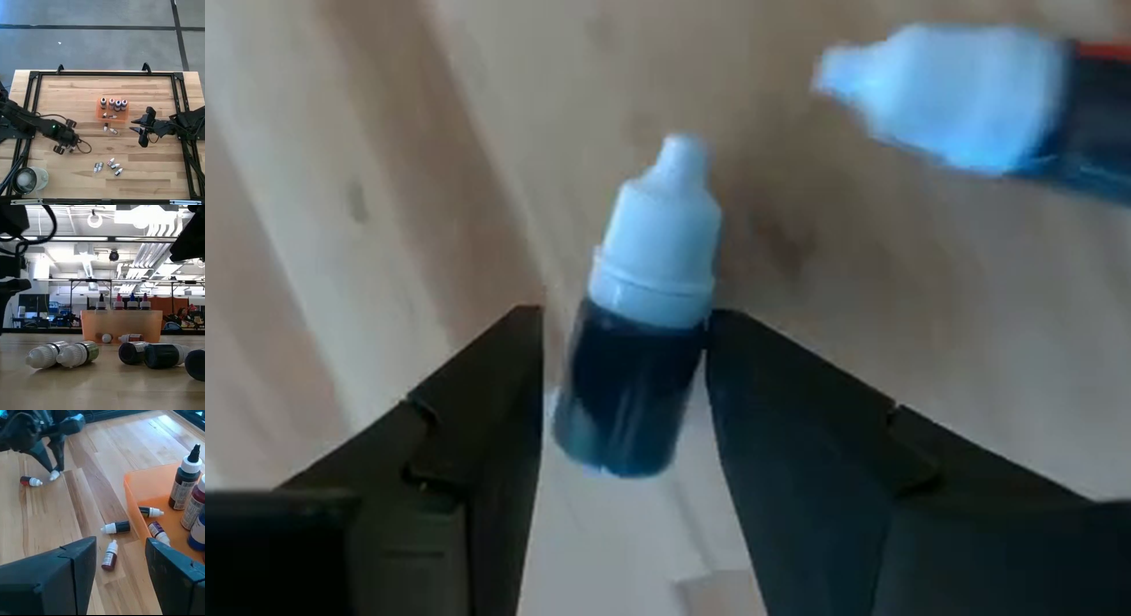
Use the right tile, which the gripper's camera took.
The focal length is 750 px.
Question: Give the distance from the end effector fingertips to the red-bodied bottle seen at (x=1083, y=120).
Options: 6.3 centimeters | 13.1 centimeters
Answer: 6.3 centimeters

